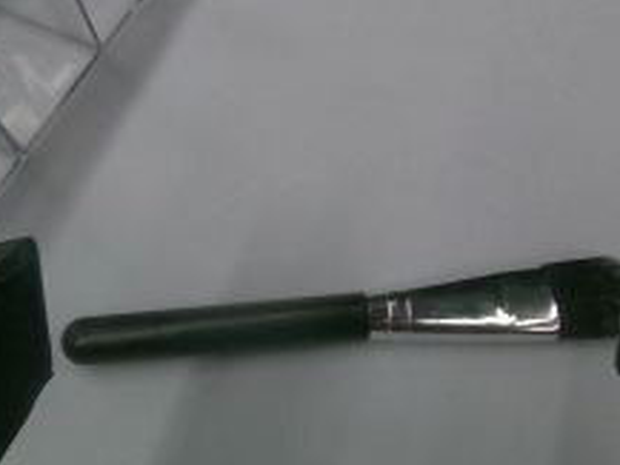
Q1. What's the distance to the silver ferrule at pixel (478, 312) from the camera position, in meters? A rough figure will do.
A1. around 0.15 m

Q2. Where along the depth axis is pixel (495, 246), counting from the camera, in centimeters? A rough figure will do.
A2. around 17 cm

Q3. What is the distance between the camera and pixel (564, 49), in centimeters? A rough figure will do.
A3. around 19 cm

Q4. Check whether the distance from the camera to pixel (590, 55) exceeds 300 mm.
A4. no

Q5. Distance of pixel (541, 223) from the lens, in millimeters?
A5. around 171 mm

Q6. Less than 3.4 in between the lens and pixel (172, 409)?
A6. no

